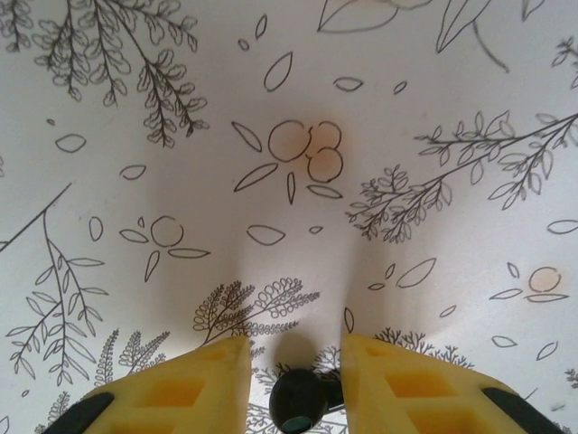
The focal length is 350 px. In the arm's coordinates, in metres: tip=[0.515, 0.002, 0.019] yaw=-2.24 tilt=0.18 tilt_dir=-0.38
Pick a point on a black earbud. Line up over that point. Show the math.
Black earbud: pixel (302, 397)
Spot straight below the gripper: (296, 346)
Gap right in the picture ≈ 0.002 m
Gap up in the picture ≈ -0.009 m
Picture right, in the arm's axes = (cos(yaw), sin(yaw)) = (cos(-2.24), sin(-2.24)) = (-0.620, -0.784)
Picture up, in the arm's axes = (-sin(yaw), cos(yaw)) = (0.784, -0.620)
Move = gap right * picture right + gap up * picture up = 0.002 * (-0.620, -0.784) + (-0.009) * (0.784, -0.620) = (-0.008, 0.004) m
New position = tip + move = (0.515, 0.002) + (-0.008, 0.004) = (0.507, 0.006) m
Distance to move = sqrt((-0.008)^2 + 0.004^2) = 0.009 m
Lined up already (within 0.02 m)? 0.009 < 0.02, so yes
